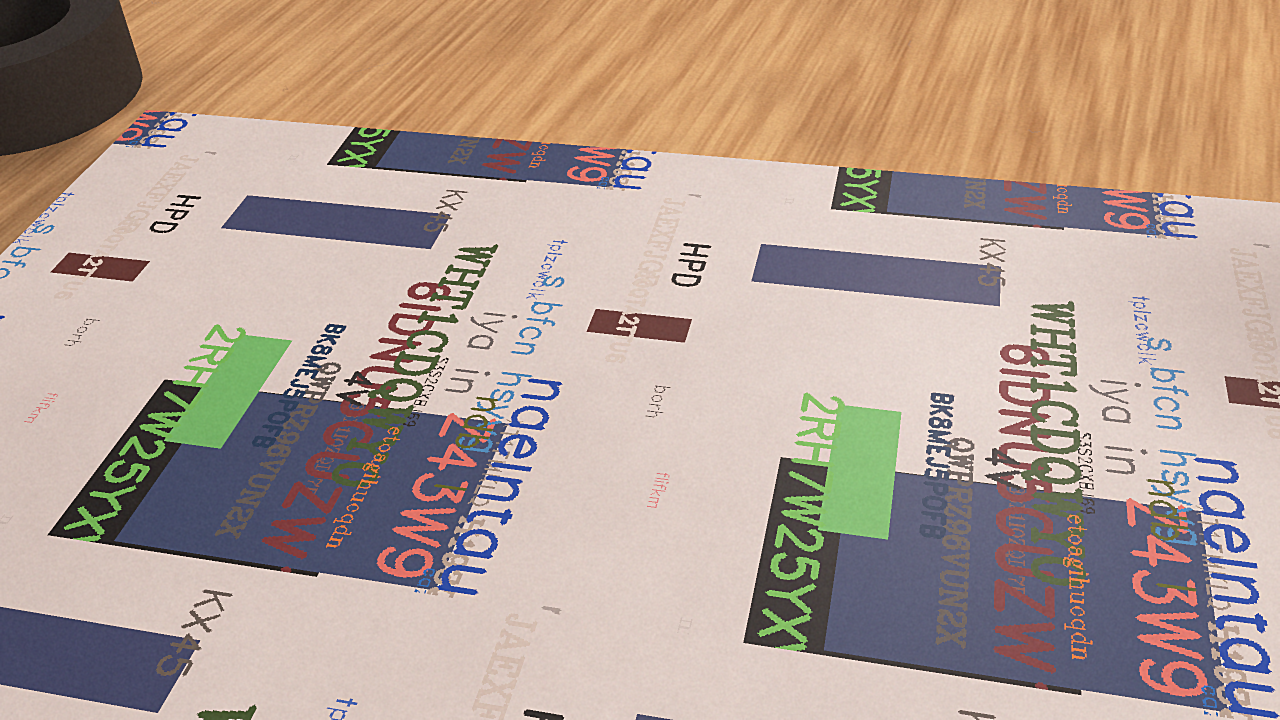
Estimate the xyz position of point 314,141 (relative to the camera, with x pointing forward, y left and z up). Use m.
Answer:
(0.252, 0.063, 0.042)

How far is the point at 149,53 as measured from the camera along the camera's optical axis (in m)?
0.30

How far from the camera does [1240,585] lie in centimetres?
16.0

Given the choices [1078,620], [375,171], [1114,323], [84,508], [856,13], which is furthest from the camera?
[856,13]

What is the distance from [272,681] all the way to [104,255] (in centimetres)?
10.2

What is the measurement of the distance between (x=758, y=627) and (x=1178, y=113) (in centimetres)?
16.5

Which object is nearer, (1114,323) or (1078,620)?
(1078,620)

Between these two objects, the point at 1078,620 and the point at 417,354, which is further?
the point at 417,354

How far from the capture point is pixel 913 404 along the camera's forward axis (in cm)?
18.8

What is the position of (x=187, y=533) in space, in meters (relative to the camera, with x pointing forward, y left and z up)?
(0.174, 0.061, -0.023)

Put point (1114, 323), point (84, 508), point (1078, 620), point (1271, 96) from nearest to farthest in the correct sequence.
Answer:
point (1078, 620) < point (84, 508) < point (1114, 323) < point (1271, 96)

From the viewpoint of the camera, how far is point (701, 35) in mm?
300

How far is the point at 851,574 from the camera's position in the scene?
164 millimetres

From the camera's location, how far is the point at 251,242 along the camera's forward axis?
0.742 feet

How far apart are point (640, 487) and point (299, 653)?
0.05m

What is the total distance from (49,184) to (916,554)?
7.54 inches

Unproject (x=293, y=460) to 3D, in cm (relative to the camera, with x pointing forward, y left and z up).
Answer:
(18.4, 4.9, -1.4)

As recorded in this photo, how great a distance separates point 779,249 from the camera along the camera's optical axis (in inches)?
8.58

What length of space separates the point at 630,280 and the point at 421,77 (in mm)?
103

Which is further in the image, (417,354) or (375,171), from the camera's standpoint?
(375,171)

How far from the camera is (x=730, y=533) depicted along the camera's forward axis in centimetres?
17.0

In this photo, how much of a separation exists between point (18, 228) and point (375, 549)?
127 millimetres

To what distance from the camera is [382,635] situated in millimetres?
160
